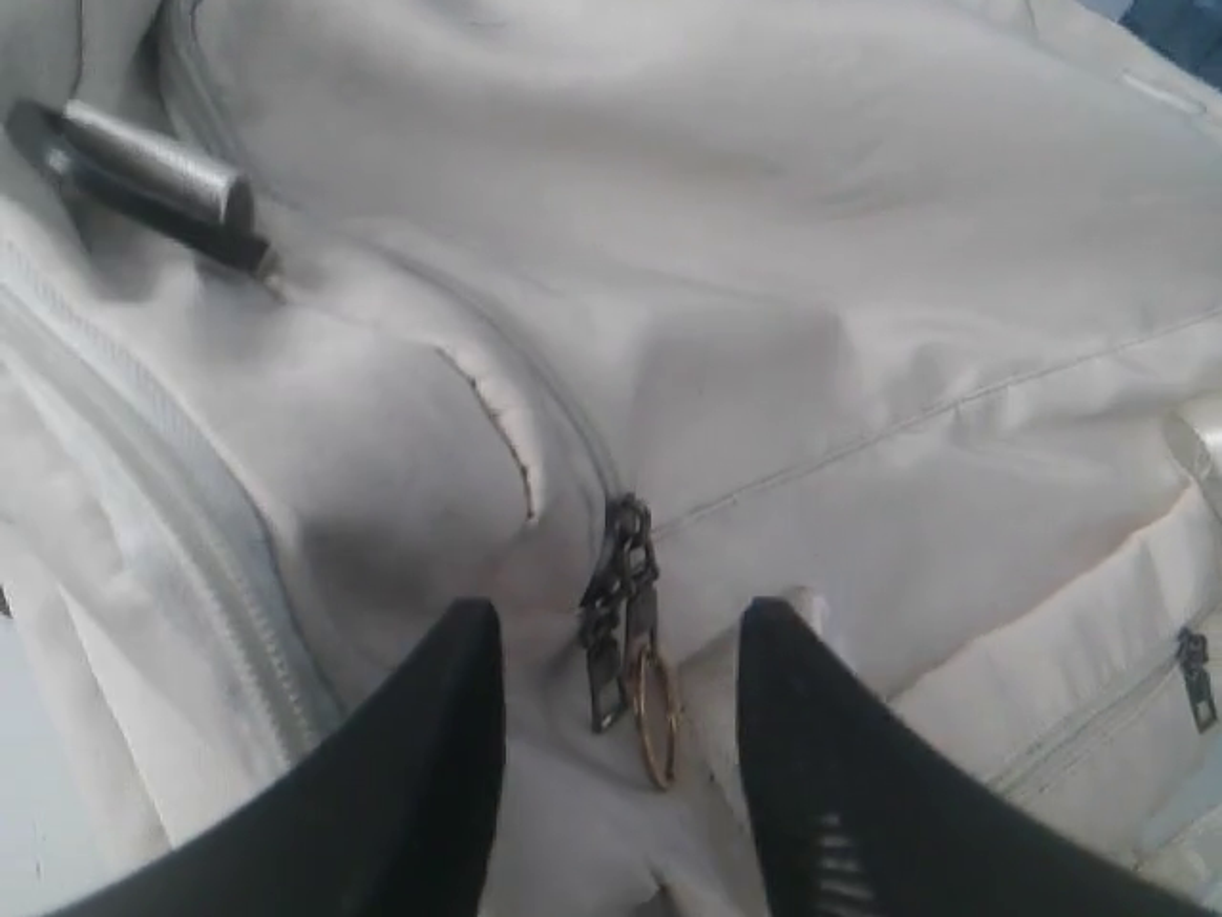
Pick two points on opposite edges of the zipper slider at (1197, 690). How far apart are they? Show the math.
Physical size ≈ 3.3 cm
Opposite edges: (1189, 628), (1203, 732)
Size in pixels = √((1203 - 1189)² + (732 - 628)²) = 105 px
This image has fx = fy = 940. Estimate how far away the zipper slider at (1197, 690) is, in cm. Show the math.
Depth = focal length · physical size / size in pixels = 940 · 3.3 / 105 = 29.5 cm
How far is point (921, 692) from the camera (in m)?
0.273
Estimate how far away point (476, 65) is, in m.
0.257
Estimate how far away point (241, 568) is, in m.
0.116
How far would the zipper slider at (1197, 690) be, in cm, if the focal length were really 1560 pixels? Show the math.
Depth = focal length · physical size / size in pixels = 1560 · 3.3 / 105 = 49.0 cm
